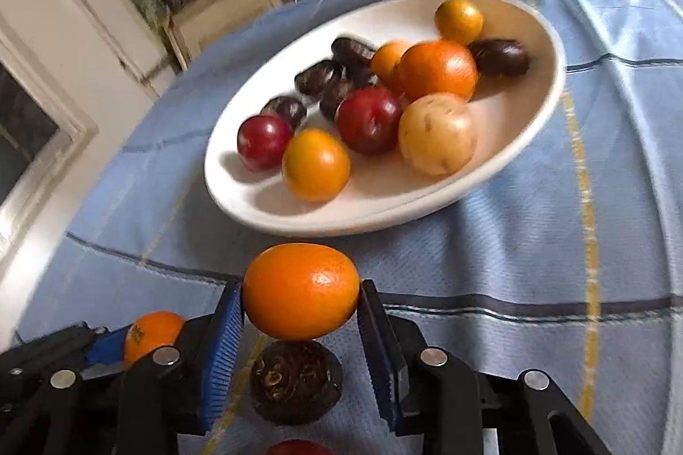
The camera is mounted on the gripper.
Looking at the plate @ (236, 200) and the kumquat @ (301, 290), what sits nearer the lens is the kumquat.
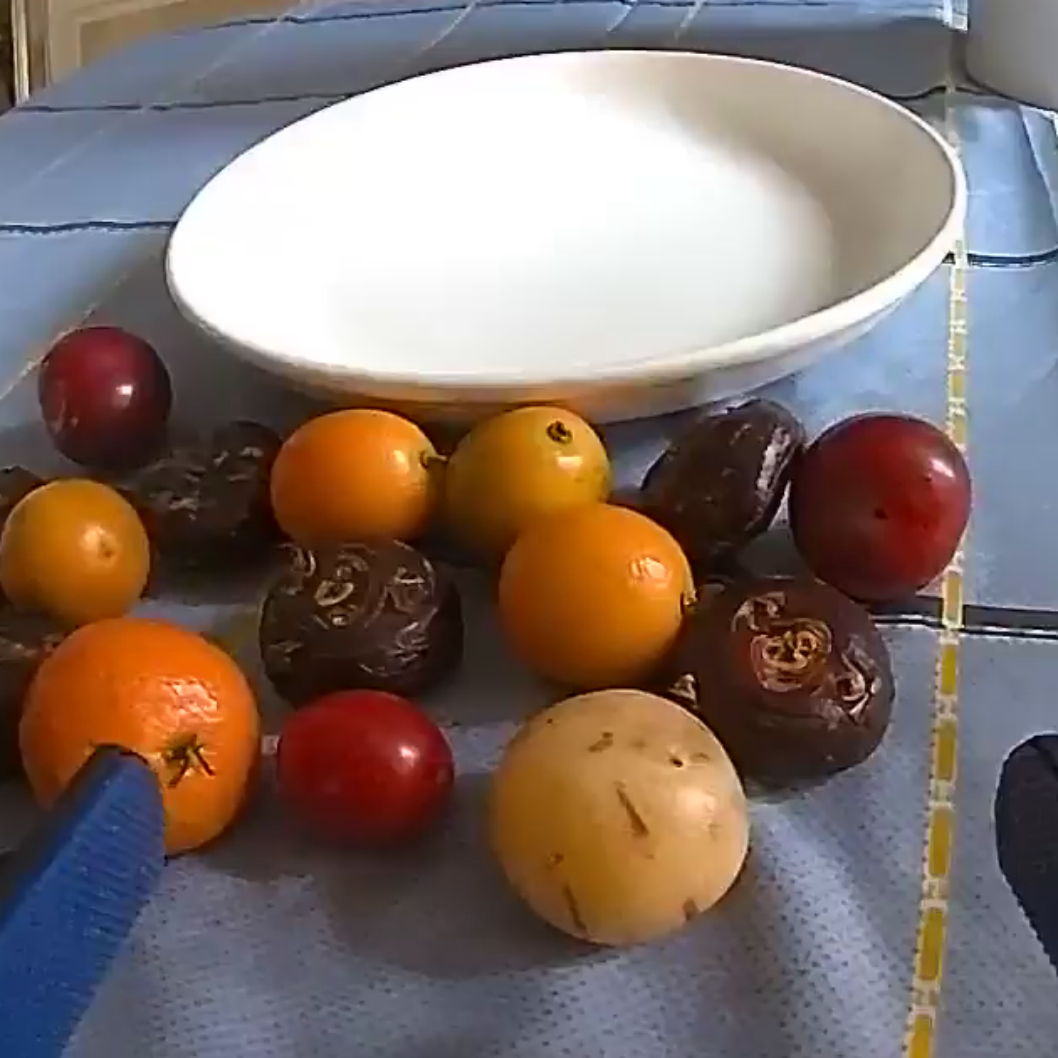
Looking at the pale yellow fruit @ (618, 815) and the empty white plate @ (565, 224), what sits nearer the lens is the pale yellow fruit.
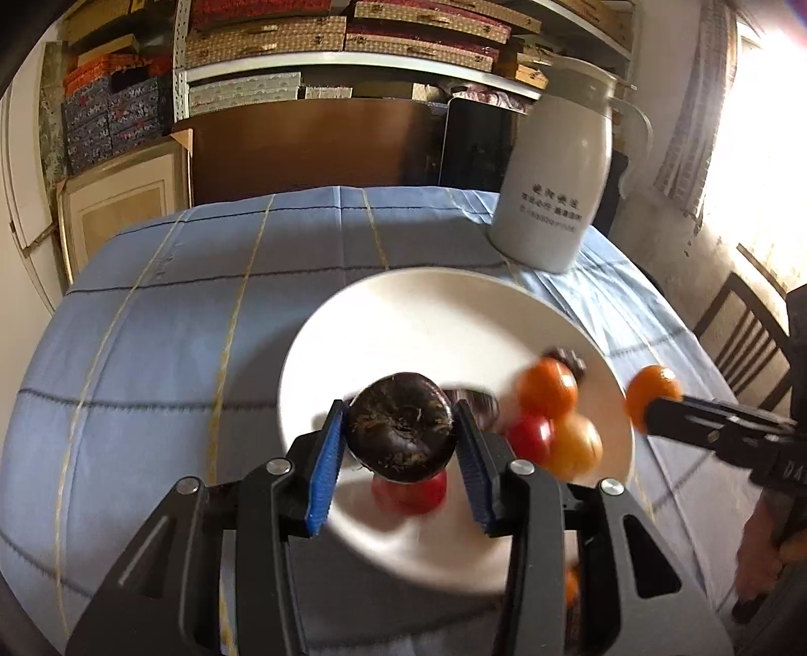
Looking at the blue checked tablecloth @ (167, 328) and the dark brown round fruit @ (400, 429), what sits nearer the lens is the dark brown round fruit.
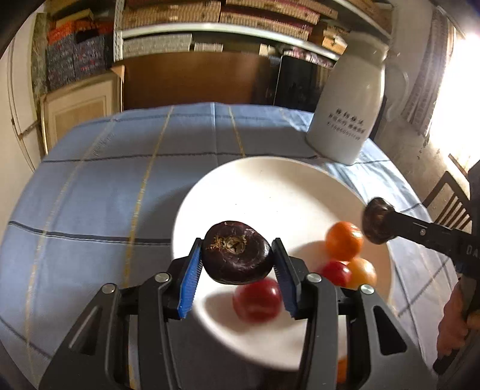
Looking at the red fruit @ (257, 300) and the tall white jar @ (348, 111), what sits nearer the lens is the red fruit.
